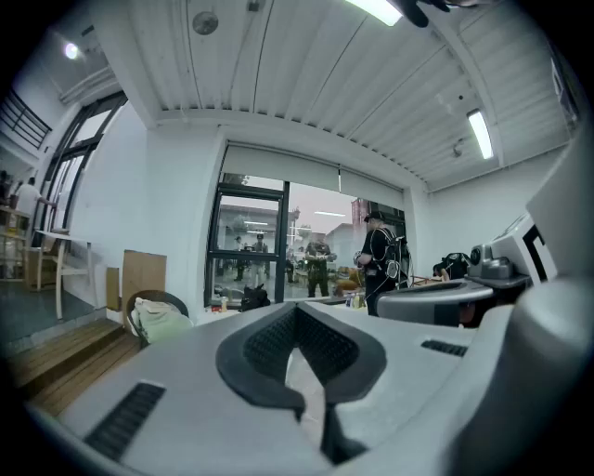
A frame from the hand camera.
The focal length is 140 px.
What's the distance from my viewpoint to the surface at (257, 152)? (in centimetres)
176.8 centimetres.

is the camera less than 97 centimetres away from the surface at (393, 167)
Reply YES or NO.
NO

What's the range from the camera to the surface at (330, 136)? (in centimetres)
Around 186.6 centimetres.

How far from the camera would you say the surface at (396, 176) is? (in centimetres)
Roughly 234.9 centimetres.

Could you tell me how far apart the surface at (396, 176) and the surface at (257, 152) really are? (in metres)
I'd say 2.636 metres.

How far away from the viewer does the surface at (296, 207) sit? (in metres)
1.964 metres.

